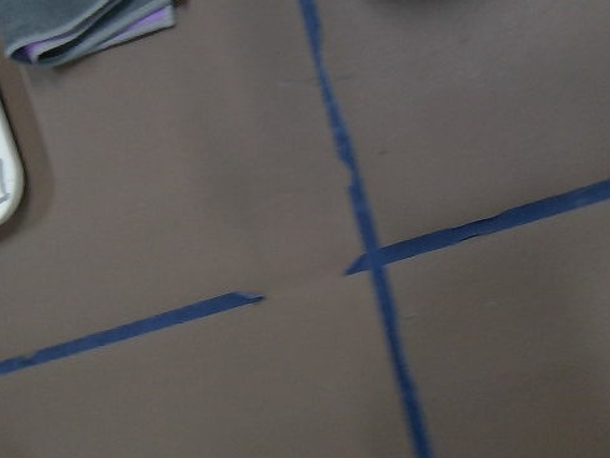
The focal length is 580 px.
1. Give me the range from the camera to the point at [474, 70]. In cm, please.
about 31.7 cm
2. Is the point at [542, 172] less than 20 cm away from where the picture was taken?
no
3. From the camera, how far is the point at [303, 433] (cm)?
about 34.9 cm
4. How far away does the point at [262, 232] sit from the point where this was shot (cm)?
about 35.8 cm
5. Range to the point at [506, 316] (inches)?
about 12.2 in
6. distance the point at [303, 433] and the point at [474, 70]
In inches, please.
about 9.2 in
